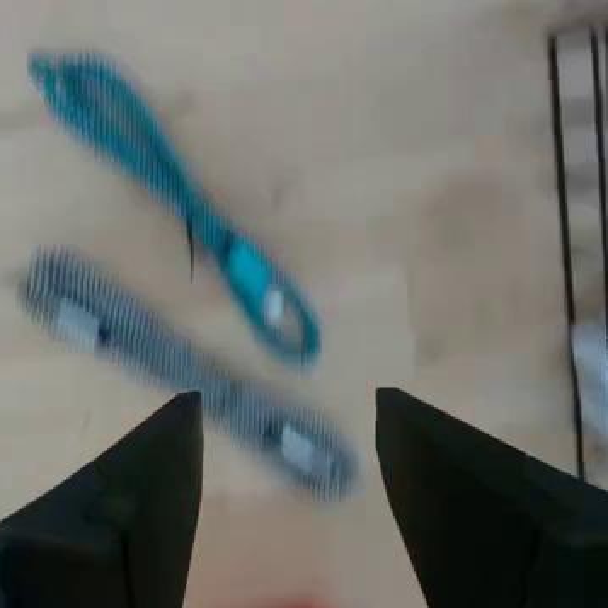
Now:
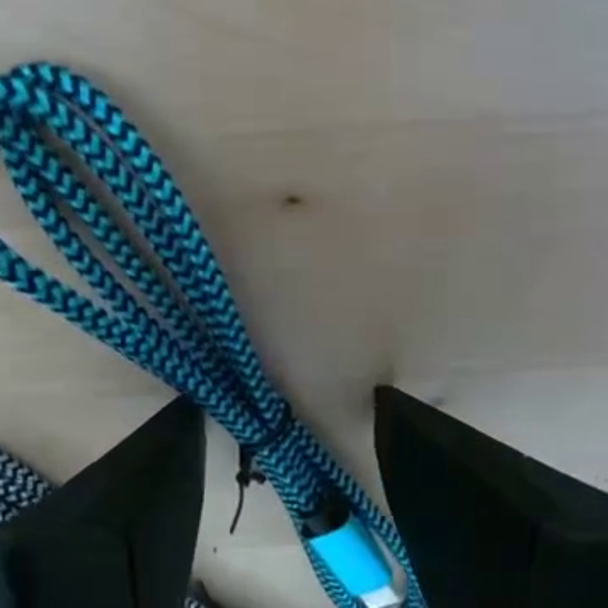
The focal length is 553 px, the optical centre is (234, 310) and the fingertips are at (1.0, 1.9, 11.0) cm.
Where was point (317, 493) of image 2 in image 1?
[221, 238]
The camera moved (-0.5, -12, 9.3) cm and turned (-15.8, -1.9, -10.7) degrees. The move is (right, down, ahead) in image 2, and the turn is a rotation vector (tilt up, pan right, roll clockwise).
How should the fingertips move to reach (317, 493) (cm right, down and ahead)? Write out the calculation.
Match in image 1: (221, 238)
Lens distortion: small
With the camera's turn undone = (221, 238) rotated by (15.8, 1.9, 10.7) degrees = (269, 74)
Shift in y = 74 − 493 = -419 px
Pixels from centre = 74 − 310 = -236 px
Depth = (focal length × move down − pixels from centre × move ahead) / shift = (553 × (-12) − (-236) × 9.3) / (-419) = (-6636 − (-2194.8)) / (-419) = -4441.2 / (-419) = 10.6 cm
Right of the camera = (x − centre x) × depth / focal length = (317 − 234) × 10.6 / 553 = 1.6 cm
Down from the camera = (y − centre y) × depth / focal length = (493 − 310) × 10.6 / 553 = 3.5 cm
From the fingertips = (right, down, depth) − fingertips = (1.6, 3.5, 10.6) − (1.0, 1.9, 11.0) = (0.6, 1.6, -0.4) cm
If I closed now, would that point be between the fingertips? maybe
